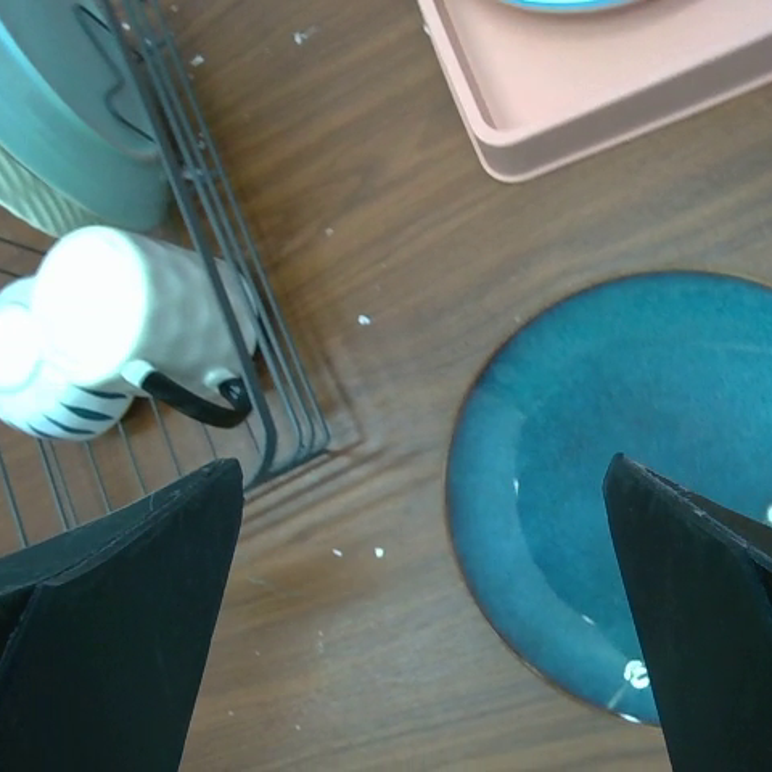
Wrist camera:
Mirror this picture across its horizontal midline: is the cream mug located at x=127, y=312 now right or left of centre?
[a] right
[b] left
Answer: b
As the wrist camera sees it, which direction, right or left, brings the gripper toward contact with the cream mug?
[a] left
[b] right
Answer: a
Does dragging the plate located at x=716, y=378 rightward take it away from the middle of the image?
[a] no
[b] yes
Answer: b
